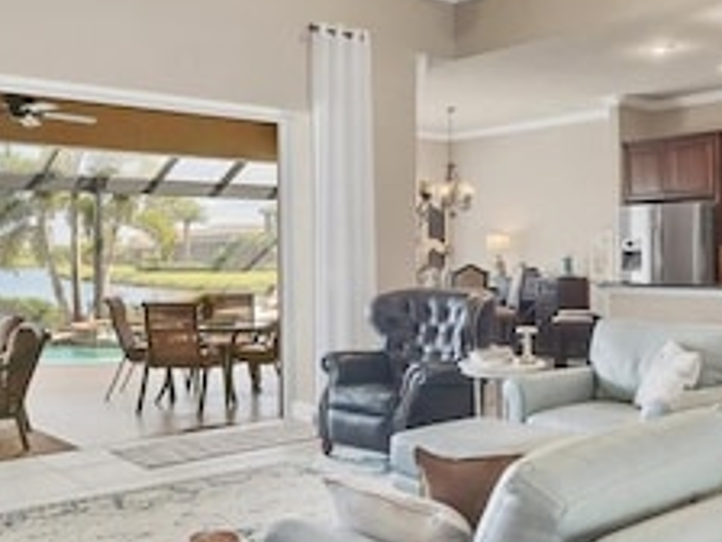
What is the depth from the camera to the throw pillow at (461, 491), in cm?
199.1
